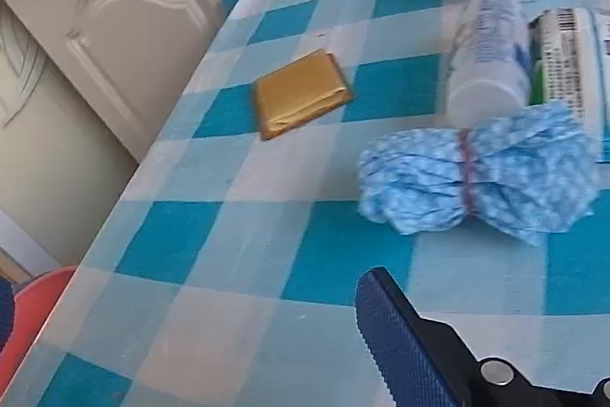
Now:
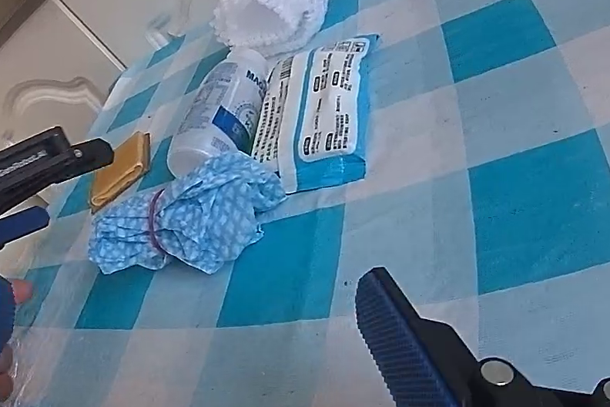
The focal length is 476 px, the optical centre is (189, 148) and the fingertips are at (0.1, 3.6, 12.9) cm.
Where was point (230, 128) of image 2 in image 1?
[527, 71]
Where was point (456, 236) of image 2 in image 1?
out of view
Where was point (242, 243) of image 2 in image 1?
[580, 213]
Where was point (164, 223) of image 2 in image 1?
[493, 174]
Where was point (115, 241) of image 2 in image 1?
[408, 189]
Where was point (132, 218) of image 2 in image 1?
[439, 161]
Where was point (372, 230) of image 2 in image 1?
out of view
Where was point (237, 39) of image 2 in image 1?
out of view
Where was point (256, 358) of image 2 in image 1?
[603, 352]
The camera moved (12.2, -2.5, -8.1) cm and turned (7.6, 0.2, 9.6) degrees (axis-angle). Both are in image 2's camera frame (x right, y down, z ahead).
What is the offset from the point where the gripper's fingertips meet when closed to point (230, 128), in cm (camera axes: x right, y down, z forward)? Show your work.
Match in image 1: (527, 71)
Lens distortion: too large to triangulate
Estimated depth ~ 25.8 cm
Right of the camera = (x - centre x) * depth / focal length = (230 - 189) * 25.8 / 476 = 2.2 cm
Down from the camera = (y - centre y) * depth / focal length = (128 - 148) * 25.8 / 476 = -1.1 cm
Offset = (right, down, depth) - fingertips = (2.2, -1.1, 25.8) - (0.1, 3.6, 12.9) = (2.1, -4.7, 12.9) cm
Between the fingers? no
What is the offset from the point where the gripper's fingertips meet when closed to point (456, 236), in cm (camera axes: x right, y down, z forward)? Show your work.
Match in image 1: out of view, so can't triangulate
Estimated depth ~ 14.9 cm
Right of the camera ~ 9.5 cm
Down from the camera ~ 3.1 cm
Offset = (right, down, depth) - fingertips = (9.5, 3.1, 14.9) - (0.1, 3.6, 12.9) = (9.4, -0.5, 2.0) cm
Between the fingers? no
